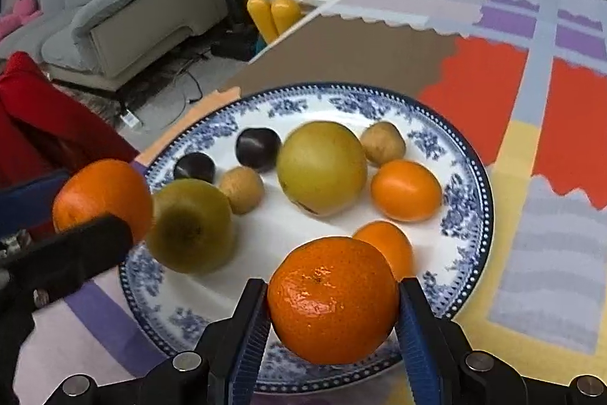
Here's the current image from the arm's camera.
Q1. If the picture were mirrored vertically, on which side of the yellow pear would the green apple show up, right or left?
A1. left

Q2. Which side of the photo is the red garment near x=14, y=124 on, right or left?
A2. left

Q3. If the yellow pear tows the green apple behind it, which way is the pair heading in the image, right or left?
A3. right

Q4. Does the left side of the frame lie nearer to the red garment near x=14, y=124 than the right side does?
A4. yes

